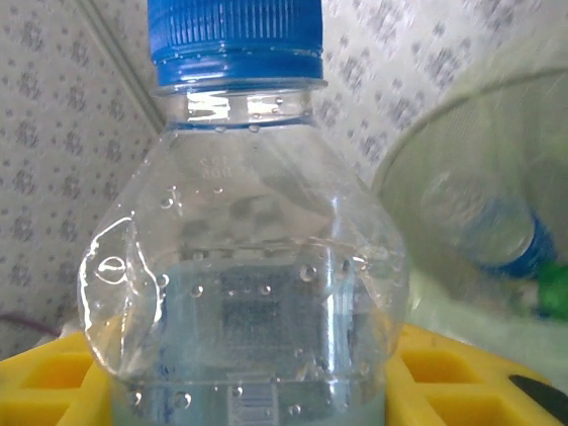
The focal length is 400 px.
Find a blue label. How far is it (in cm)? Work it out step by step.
Pixel: (542, 251)
Edges: (505, 275), (549, 232)
Size in the image = sqrt((549 - 505)**2 + (275 - 232)**2) = 62 px
True size ~ 4.9 cm
Distance = focal length * true size / size in the image = 400 * 4.9 / 62 = 31.6 cm
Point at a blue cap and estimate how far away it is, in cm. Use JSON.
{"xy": [239, 18], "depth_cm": 6.7}
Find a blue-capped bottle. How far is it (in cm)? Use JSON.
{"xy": [243, 291], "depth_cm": 6.4}
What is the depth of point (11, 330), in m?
0.725
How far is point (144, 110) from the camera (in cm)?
86.9
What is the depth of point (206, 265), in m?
0.065
